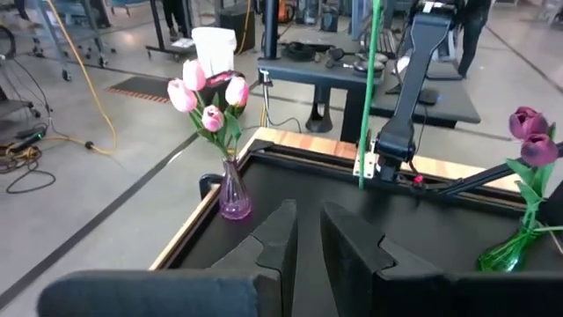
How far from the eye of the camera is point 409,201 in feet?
2.232

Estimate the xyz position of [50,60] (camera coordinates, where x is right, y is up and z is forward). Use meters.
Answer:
(-3.191, 1.379, 3.849)

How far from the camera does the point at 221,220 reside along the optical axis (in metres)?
0.618

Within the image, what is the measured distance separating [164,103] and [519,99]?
3.933m

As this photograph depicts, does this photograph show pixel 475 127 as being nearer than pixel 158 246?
No

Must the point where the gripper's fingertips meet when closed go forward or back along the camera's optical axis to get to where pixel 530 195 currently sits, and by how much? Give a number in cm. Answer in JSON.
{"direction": "forward", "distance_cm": 27.5}

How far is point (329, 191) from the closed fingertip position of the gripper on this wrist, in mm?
604

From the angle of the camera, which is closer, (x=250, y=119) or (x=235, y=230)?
(x=235, y=230)

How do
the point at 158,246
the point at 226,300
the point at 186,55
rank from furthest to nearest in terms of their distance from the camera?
1. the point at 186,55
2. the point at 158,246
3. the point at 226,300

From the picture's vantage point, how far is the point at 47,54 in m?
4.007

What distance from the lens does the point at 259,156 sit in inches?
31.05

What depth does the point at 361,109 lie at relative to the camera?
101.9cm

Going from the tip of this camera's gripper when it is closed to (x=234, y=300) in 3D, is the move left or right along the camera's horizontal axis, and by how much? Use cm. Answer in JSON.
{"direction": "left", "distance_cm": 1.6}

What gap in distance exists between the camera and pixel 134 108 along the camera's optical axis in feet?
9.366

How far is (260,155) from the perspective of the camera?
791 mm

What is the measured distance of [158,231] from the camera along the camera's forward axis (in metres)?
1.633

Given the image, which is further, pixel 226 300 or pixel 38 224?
pixel 38 224

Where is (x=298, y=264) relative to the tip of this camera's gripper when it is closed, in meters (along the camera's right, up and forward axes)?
(0.017, -0.175, 0.427)

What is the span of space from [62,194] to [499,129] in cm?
360.9

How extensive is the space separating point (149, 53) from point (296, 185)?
441.4cm

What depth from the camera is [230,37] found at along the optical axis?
289.2cm

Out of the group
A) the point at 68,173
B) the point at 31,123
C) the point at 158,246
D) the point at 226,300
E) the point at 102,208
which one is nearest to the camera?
the point at 226,300

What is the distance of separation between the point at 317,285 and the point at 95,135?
102.85 inches

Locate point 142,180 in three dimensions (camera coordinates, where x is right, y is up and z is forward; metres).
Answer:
(-0.986, -0.137, 1.981)

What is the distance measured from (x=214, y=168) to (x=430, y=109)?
1550 mm

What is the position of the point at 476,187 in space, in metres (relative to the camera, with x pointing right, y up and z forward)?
(0.472, -0.065, 0.694)

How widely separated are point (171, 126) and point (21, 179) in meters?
1.115
